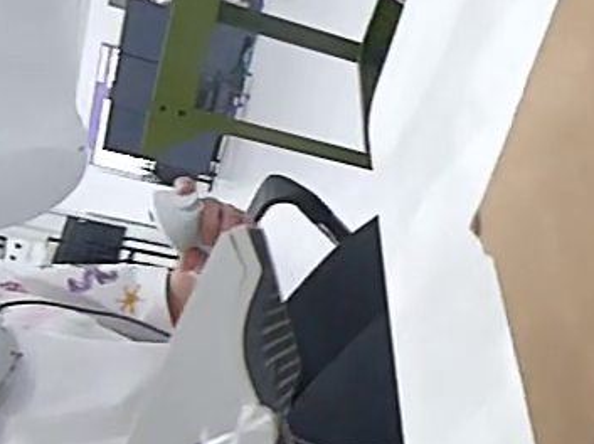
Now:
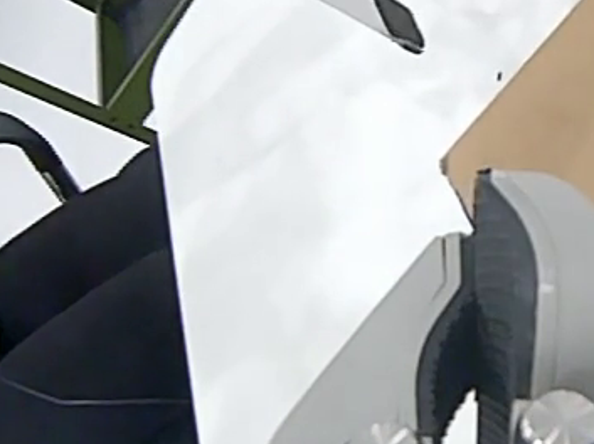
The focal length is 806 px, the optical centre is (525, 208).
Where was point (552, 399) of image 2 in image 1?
moved
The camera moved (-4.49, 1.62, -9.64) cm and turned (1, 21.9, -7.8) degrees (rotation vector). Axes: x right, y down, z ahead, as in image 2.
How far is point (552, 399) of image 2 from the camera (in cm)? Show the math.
Same point in image 1: it moved, so can't triangulate
Depth by eye ≈ 8.6 cm
